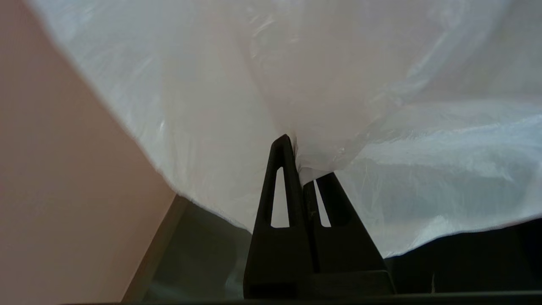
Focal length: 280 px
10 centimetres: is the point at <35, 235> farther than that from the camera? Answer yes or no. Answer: Yes
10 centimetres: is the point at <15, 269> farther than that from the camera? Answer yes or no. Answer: Yes
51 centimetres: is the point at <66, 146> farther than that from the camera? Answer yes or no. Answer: No
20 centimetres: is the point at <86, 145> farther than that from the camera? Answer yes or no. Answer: Yes
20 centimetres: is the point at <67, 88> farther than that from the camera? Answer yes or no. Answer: Yes
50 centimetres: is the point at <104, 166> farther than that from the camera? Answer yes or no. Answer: No
